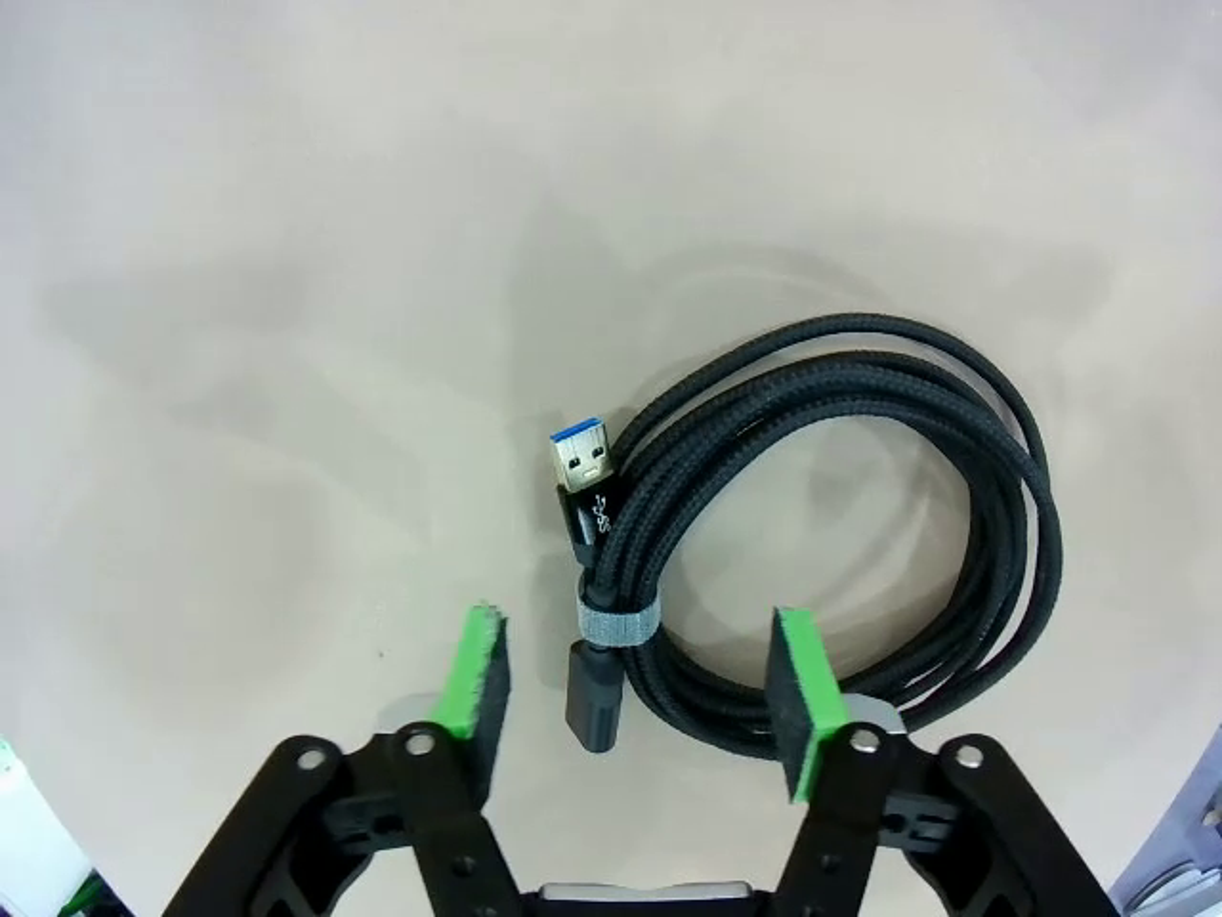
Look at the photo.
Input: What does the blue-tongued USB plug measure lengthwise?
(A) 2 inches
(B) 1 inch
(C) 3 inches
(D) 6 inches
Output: B
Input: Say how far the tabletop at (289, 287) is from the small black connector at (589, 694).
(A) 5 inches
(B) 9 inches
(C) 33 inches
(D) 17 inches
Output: A
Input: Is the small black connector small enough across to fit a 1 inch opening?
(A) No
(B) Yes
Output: B
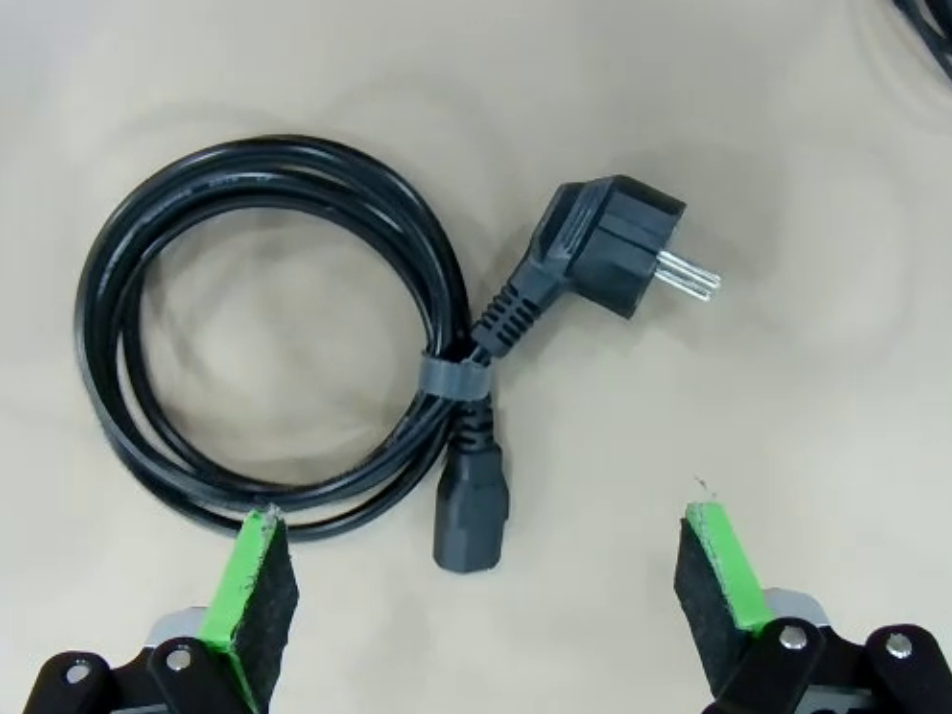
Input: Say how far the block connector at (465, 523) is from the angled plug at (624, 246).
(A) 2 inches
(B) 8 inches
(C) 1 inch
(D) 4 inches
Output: D
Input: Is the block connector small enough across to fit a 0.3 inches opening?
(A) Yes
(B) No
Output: B
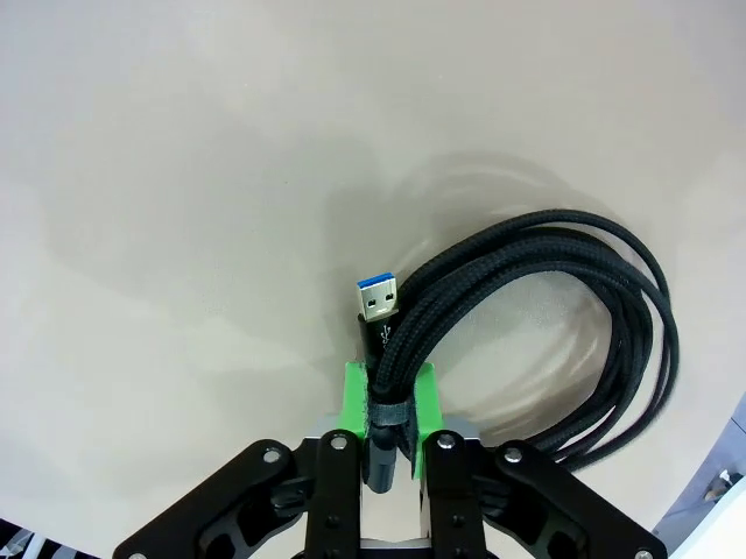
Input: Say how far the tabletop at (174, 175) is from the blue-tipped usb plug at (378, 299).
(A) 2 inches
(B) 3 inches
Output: B
